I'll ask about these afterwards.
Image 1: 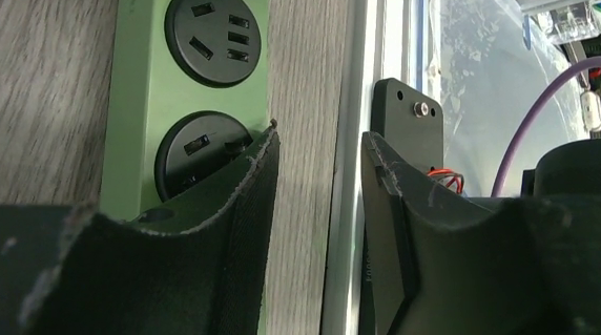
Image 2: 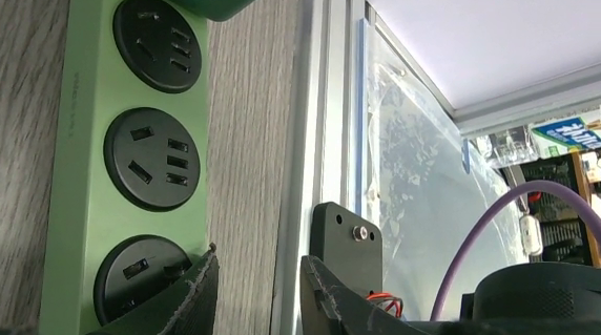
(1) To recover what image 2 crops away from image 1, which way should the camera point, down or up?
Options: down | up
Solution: down
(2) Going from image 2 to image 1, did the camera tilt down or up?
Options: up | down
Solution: down
